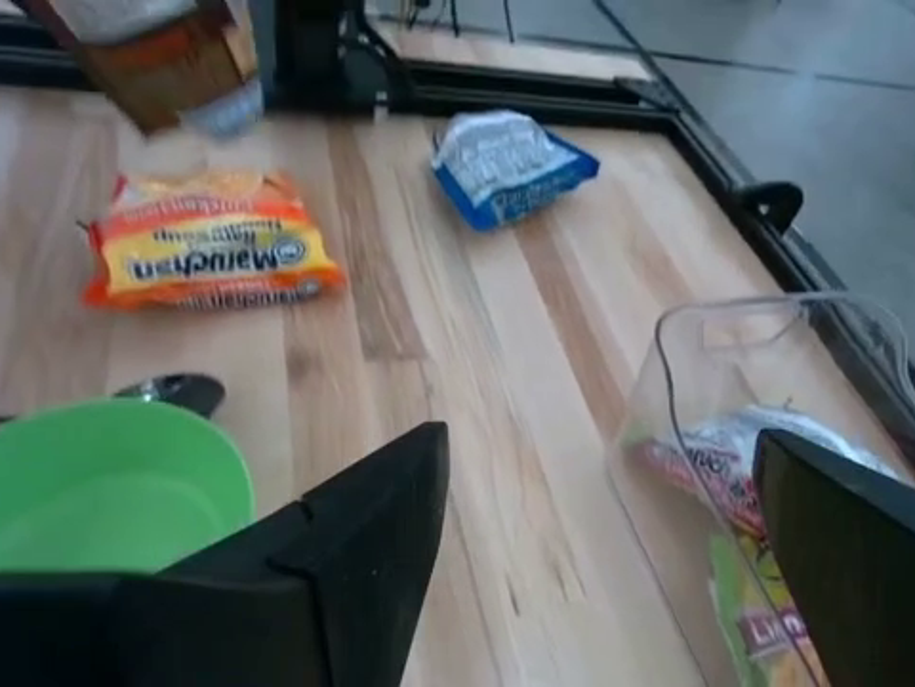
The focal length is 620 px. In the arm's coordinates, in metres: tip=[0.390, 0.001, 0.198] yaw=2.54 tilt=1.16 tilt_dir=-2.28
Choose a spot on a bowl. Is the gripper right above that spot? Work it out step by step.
Bowl: at (100, 485)
Where the gripper would land: below the image
Offset right in the image ≈ -0.173 m
Offset up in the image ≈ 0.090 m
Image right, in the arm's axes = (cos(yaw), sin(yaw)) = (cos(2.54), sin(2.54)) = (-0.824, 0.566)
Image up, in the arm's axes = (-sin(yaw), cos(yaw)) = (-0.566, -0.824)
Move = offset right × image right + offset up × image up = -0.173 × (-0.824, 0.566) + 0.090 × (-0.566, -0.824) = (0.092, -0.172) m
Target = tip + move = (0.390, 0.001) + (0.092, -0.172) = (0.482, -0.171) m
Length of the move = √(0.092² + (-0.172)²) = 0.195 m
Lined up (within 0.02 m)? 0.195 ≥ 0.02, so no
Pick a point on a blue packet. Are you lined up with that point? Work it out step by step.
Blue packet: at (506, 165)
Where the gripper would land: below the image
Offset right in the image ≈ -0.007 m
Offset up in the image ≈ 0.374 m
Image right, in the arm's axes = (cos(yaw), sin(yaw)) = (cos(2.54), sin(2.54)) = (-0.824, 0.566)
Image up, in the arm's axes = (-sin(yaw), cos(yaw)) = (-0.566, -0.824)
Move = offset right × image right + offset up × image up = -0.007 × (-0.824, 0.566) + 0.374 × (-0.566, -0.824) = (-0.206, -0.312) m
Target = tip + move = (0.390, 0.001) + (-0.206, -0.312) = (0.184, -0.311) m
Length of the move = √((-0.206)² + (-0.312)²) = 0.374 m
Lined up (within 0.02 m)? 0.374 ≥ 0.02, so no
